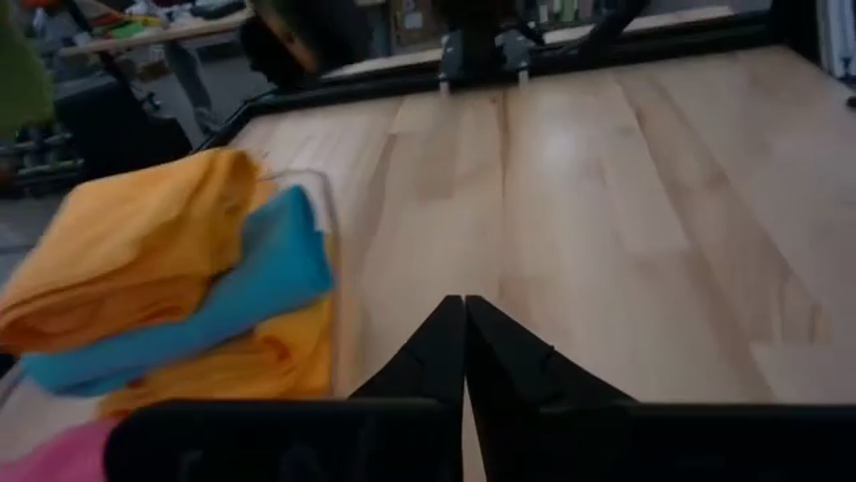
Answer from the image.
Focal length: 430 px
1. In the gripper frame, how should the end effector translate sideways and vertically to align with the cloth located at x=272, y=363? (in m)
left: 0.094 / down: 0.080
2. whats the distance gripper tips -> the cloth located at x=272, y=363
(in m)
0.155
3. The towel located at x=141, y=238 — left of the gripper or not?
Yes
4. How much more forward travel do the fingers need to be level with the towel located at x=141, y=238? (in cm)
9.3
